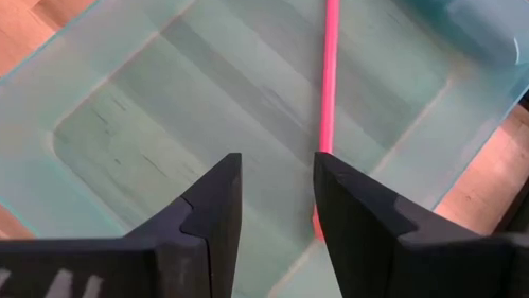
Is the mint bin at x=63, y=98 more or less of a hazard to an arm working on the right side of the view than to one on the left?
Answer:
less
Imagine wiping the image blank with a sideways stroke beginning at the left border. Does the mint bin at x=63, y=98 vanish ahead of the centre point?
Answer:
yes
